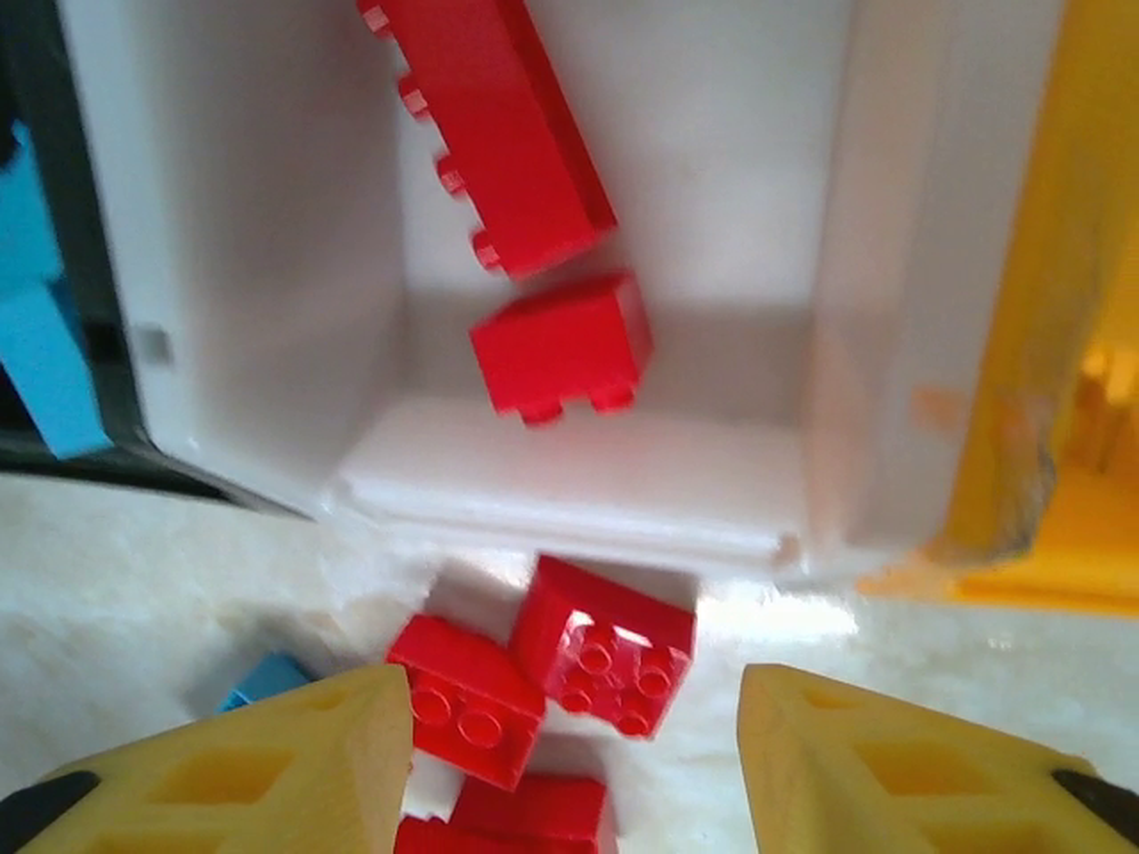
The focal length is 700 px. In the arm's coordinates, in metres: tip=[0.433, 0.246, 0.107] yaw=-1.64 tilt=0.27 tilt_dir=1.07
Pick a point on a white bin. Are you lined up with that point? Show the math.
White bin: at (570, 490)
Spot straight below the gripper: (634, 529)
Error right in the picture: about -0.013 m
Error up in the picture: about 0.006 m
Picture right, in the arm's axes = (cos(yaw), sin(yaw)) = (cos(-1.64), sin(-1.64)) = (-0.069, -0.998)
Picture up, in the arm's axes = (-sin(yaw), cos(yaw)) = (0.998, -0.069)
Move = error right * picture right + error up * picture up = -0.013 * (-0.069, -0.998) + 0.006 * (0.998, -0.069) = (0.007, 0.013) m
New position = tip + move = (0.433, 0.246) + (0.007, 0.013) = (0.440, 0.259) m
Length of the move = sqrt(0.007^2 + 0.013^2) = 0.015 m
Lined up (within 0.02 m)? 0.015 < 0.02, so yes
